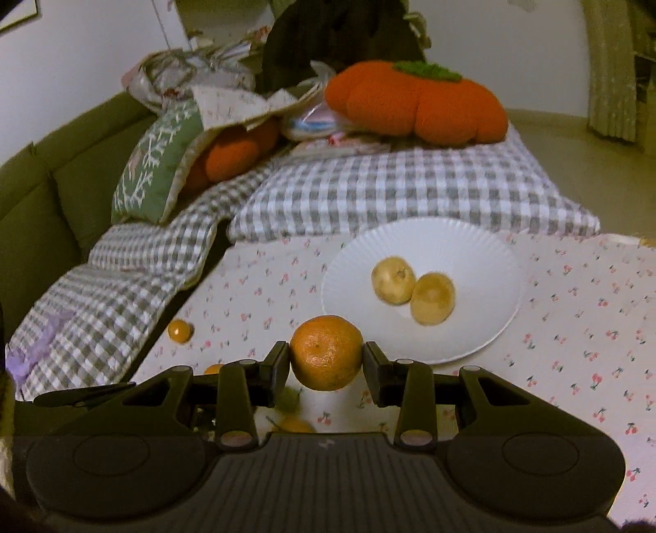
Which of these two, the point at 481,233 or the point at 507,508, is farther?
the point at 481,233

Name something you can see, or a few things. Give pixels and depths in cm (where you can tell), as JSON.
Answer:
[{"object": "olive sofa", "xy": [49, 197]}, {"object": "plate", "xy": [472, 328], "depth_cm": 25.3}]

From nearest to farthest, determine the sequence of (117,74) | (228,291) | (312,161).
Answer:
1. (228,291)
2. (312,161)
3. (117,74)

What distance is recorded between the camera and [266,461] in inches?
1.95

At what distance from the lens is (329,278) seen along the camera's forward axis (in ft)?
1.111

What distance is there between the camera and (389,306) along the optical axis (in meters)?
0.326

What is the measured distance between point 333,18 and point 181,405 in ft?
4.269

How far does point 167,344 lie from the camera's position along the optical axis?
0.395 m

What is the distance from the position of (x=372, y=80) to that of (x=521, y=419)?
1.828ft

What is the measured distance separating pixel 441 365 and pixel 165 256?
48.4 centimetres

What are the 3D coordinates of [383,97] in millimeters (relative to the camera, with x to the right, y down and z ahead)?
(96, -298, 432)

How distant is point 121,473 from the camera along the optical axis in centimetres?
3.8

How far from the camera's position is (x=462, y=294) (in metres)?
0.305

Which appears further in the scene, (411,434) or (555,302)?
(555,302)

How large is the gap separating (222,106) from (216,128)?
0.064 metres

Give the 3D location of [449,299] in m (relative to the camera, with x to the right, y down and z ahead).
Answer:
(0.117, 0.019, 0.270)

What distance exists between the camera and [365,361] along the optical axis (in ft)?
0.412

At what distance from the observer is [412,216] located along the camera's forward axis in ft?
1.357
